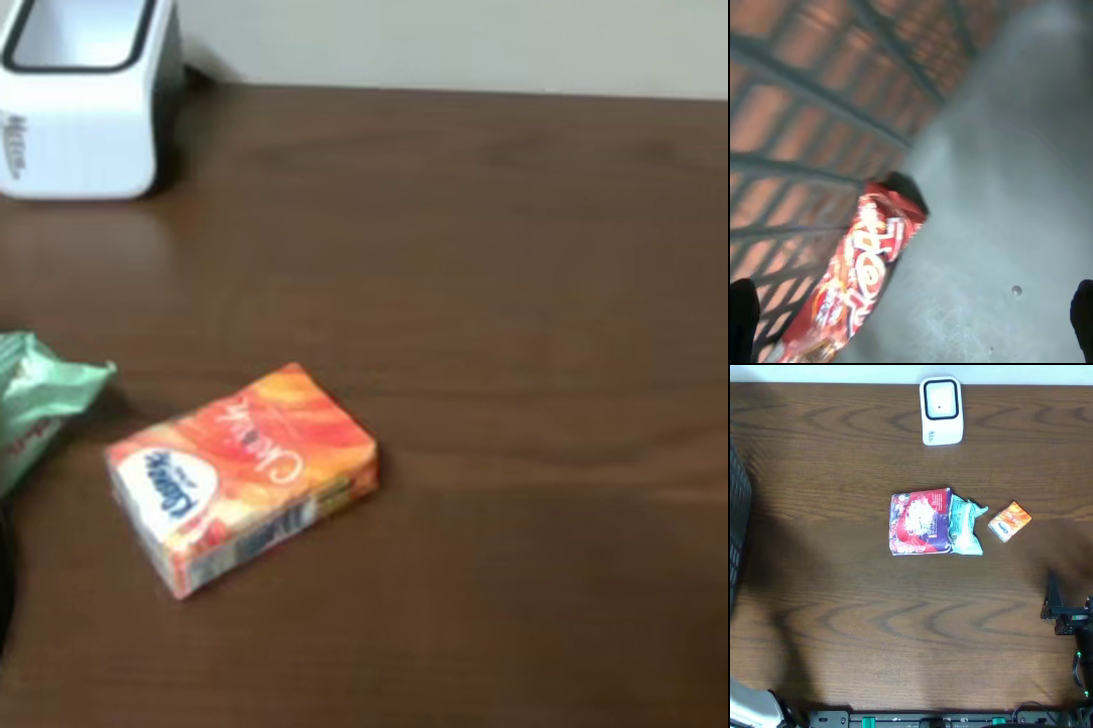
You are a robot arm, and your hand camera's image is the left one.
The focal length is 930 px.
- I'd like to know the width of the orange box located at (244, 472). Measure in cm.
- 7.3 cm
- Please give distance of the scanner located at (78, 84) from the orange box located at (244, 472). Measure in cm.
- 25.7 cm
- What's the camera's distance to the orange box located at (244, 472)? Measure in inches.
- 11.3 in
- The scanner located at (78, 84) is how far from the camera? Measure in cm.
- 45.8 cm
